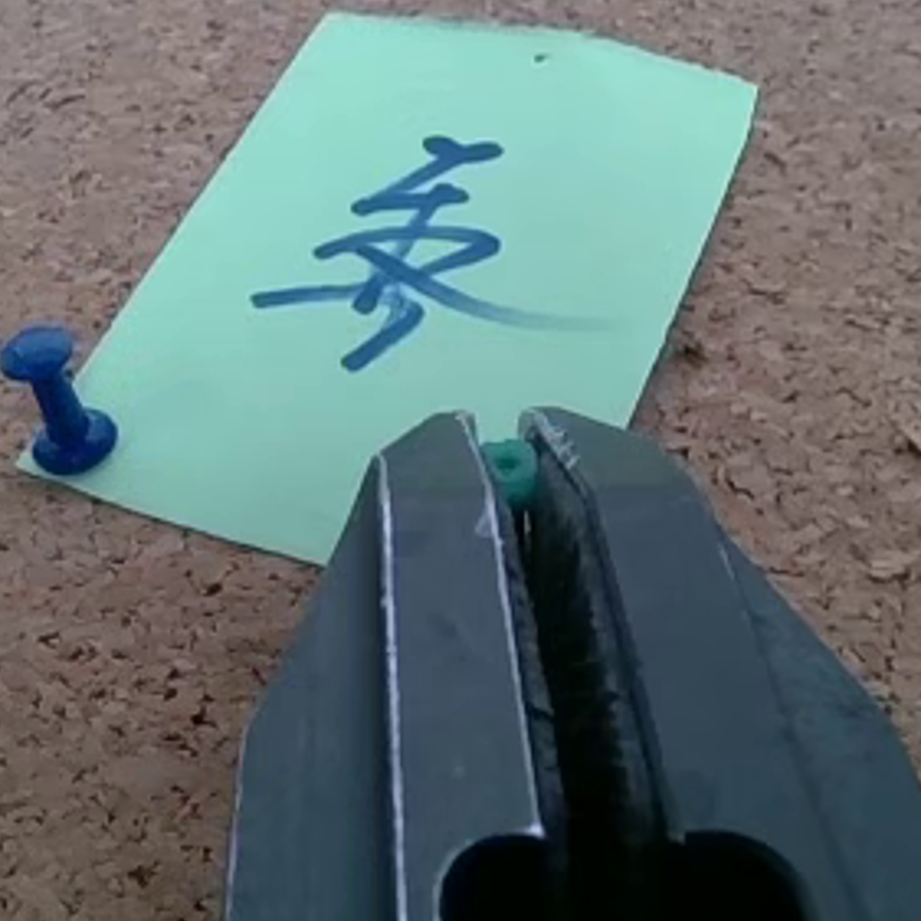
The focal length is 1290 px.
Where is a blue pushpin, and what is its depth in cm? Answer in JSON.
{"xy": [73, 440], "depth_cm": 11.9}
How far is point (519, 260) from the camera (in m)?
0.129
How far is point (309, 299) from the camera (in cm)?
12.9
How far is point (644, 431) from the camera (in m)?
0.114
